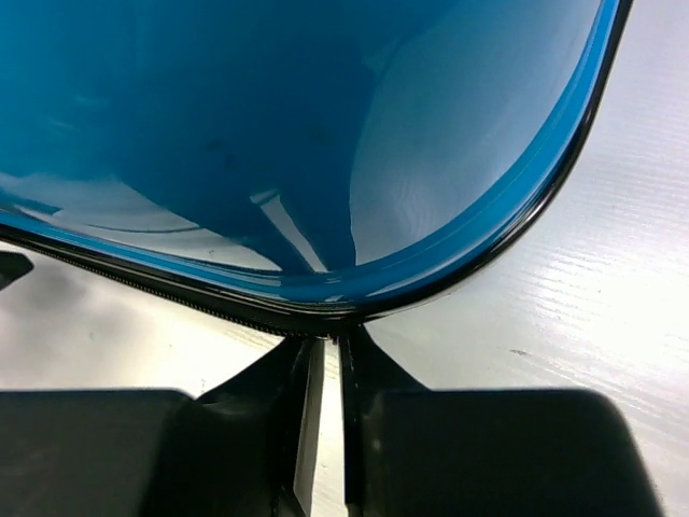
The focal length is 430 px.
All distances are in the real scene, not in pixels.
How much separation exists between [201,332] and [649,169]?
0.871 ft

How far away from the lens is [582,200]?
212 millimetres

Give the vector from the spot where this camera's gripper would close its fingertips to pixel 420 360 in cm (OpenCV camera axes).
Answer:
(4.4, 3.5, 7.3)

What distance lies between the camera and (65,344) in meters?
0.301

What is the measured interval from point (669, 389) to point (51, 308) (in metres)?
0.388

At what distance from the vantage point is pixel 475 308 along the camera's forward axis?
0.717 feet

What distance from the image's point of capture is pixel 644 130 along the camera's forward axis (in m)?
0.208

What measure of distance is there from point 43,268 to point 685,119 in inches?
16.73

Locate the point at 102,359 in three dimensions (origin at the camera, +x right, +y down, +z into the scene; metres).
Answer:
(-0.169, 0.070, 0.288)

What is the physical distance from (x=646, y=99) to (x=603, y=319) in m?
0.114

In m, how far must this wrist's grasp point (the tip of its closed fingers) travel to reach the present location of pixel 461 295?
0.098

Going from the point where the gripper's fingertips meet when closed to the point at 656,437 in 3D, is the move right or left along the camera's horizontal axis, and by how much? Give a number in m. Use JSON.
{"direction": "right", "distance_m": 0.028}

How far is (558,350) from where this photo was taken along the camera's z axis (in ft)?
0.665

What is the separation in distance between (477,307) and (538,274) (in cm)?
3.5

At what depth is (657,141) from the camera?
205 millimetres

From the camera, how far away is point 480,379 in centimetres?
21.1

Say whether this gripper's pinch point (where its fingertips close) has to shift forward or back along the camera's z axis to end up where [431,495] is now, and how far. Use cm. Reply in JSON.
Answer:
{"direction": "back", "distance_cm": 11.5}

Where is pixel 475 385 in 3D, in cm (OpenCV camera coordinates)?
(6.5, 6.5, 21.2)

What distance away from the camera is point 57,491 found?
0.028 metres

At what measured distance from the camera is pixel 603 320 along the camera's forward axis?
7.83 inches

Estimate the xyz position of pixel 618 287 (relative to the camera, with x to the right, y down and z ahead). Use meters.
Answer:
(0.130, 0.014, 0.199)

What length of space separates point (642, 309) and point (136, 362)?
0.968ft
